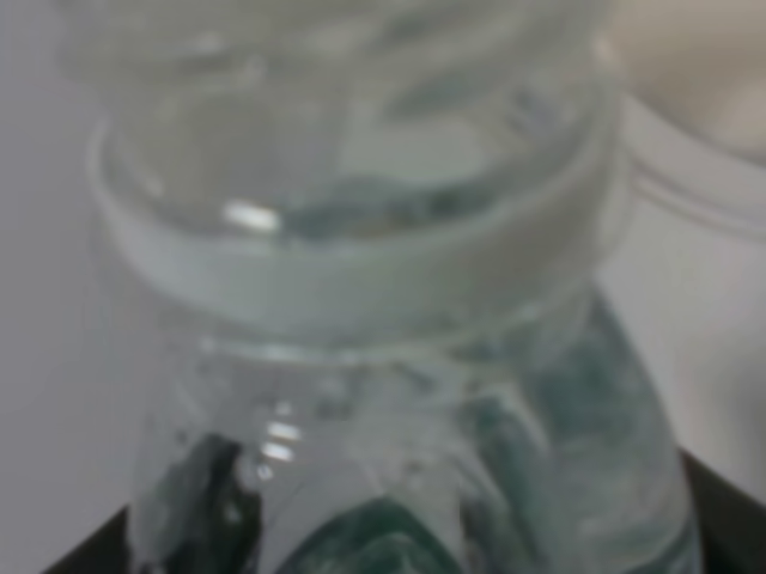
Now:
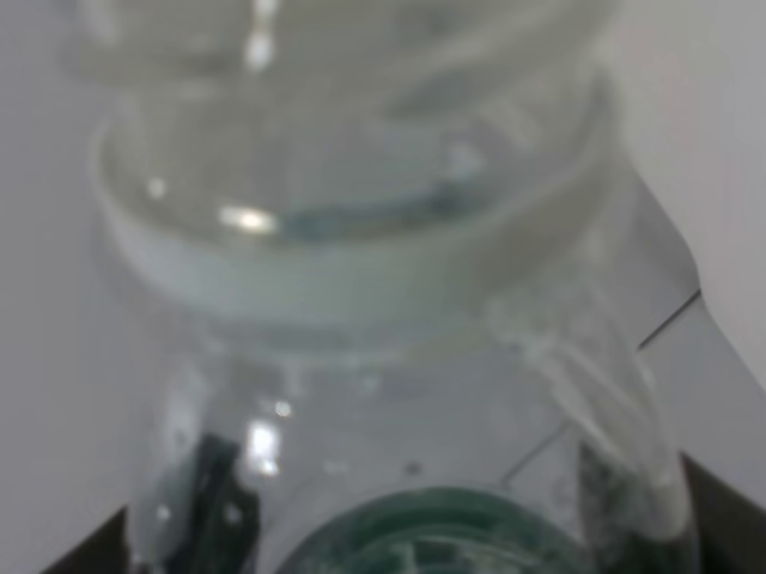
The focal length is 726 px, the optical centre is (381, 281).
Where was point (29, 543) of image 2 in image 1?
out of view
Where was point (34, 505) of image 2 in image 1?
out of view
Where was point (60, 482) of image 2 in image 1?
out of view
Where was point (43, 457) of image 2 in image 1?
out of view
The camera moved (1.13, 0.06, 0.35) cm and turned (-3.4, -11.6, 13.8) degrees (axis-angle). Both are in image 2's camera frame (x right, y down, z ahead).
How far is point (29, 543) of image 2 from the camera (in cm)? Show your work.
Same point in image 1: out of view, so can't triangulate
Depth ≈ 28.3 cm
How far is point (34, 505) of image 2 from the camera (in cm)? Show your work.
Same point in image 1: out of view, so can't triangulate
Depth ≈ 28.2 cm
